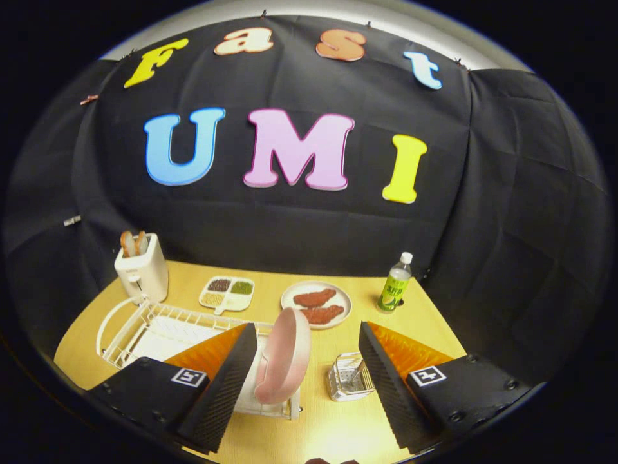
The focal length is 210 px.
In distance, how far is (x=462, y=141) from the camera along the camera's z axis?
0.68 m

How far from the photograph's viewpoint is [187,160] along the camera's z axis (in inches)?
23.02

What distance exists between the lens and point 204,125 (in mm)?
549

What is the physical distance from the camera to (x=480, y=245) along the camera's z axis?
67.4 cm

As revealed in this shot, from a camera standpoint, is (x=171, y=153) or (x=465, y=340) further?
(x=465, y=340)

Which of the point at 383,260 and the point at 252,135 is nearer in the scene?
the point at 252,135

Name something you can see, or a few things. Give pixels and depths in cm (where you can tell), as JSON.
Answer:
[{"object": "green-labelled bottle", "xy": [395, 283], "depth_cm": 48.8}, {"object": "white toaster", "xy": [142, 269], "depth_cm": 40.4}, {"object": "pink plate", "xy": [282, 355]}, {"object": "white wire dish rack", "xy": [152, 325]}, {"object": "small clear basket", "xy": [350, 376]}]

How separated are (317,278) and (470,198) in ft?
2.53

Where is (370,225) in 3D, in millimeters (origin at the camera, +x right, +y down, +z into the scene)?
(231, -28, 771)

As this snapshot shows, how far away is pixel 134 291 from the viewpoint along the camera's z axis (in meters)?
0.40

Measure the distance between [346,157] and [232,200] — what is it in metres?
0.42

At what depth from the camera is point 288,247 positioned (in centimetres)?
75.3

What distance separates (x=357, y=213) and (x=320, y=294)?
1.170 feet

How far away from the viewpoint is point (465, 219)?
0.75m

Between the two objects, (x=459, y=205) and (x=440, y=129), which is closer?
(x=440, y=129)

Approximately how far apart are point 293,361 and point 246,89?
805 mm

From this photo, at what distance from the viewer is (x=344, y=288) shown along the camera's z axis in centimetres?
63.8

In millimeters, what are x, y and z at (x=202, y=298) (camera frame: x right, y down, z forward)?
(-306, 213, 520)
